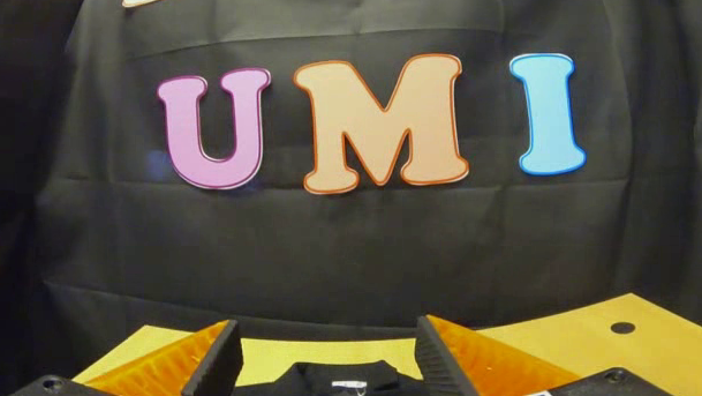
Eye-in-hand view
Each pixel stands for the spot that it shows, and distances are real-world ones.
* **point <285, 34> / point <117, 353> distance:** 81.4 cm
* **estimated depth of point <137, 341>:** 57.1 cm
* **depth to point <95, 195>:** 78.2 cm
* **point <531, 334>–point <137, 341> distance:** 73.8 cm
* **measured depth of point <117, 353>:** 51.0 cm
